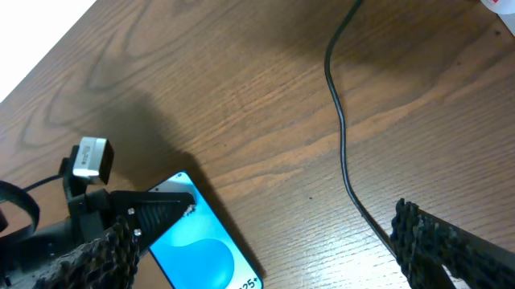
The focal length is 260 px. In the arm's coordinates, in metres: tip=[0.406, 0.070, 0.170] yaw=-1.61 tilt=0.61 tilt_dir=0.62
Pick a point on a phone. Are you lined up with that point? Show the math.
Phone: pixel (203, 262)
Where the gripper would land if it went straight down: (326, 185)
Error right in the image ≈ -0.134 m
Error up in the image ≈ -0.092 m
Image right, in the arm's axes = (cos(yaw), sin(yaw)) = (cos(-1.61), sin(-1.61)) = (-0.039, -0.999)
Image up, in the arm's axes = (-sin(yaw), cos(yaw)) = (0.999, -0.039)
Move = error right · image right + error up · image up = -0.134 · (-0.039, -0.999) + (-0.092) · (0.999, -0.039) = (-0.087, 0.137) m
Goal = tip + move = (0.406, 0.070) + (-0.087, 0.137) = (0.319, 0.207) m
Length of the move = √((-0.087)² + 0.137²) = 0.162 m
Lined up (within 0.02 m)? 0.162 ≥ 0.02, so no
